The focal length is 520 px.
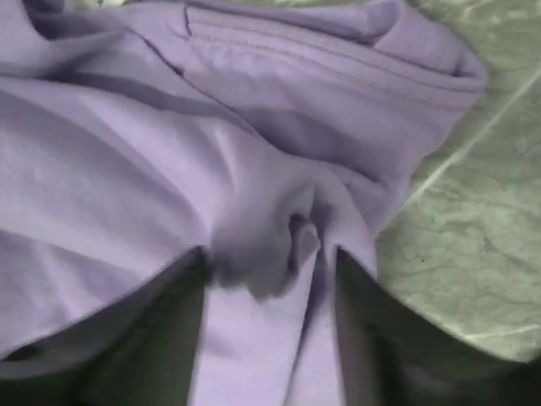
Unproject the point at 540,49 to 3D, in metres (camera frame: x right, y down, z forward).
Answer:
(0.087, -0.050, 0.162)

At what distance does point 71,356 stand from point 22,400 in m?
0.023

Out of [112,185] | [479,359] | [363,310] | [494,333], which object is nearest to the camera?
[479,359]

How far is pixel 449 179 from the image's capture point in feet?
0.632

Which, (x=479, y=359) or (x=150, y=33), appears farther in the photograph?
(x=150, y=33)

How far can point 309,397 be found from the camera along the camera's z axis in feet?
0.717

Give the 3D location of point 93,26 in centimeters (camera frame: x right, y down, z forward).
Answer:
(-6.0, -6.0, 17.7)

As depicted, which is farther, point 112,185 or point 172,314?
point 112,185

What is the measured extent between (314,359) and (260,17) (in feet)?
0.419

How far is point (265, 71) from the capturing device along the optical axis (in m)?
0.170

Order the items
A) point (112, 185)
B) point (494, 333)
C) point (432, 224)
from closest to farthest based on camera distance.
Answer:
point (112, 185) < point (432, 224) < point (494, 333)

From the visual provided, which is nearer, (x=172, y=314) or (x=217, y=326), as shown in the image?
(x=172, y=314)

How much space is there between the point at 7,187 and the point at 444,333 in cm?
13.6

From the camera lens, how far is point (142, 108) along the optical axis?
16.9cm

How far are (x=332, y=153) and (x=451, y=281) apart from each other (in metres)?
0.083

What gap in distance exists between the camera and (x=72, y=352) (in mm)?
77

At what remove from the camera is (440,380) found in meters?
0.050

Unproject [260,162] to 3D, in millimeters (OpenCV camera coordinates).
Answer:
(-3, -13, 163)

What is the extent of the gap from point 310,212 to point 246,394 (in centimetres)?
10.2

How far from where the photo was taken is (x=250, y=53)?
166 millimetres

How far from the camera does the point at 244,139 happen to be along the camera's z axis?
16.6 cm

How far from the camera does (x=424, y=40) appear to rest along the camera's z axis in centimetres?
15.3

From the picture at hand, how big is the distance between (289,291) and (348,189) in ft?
0.134
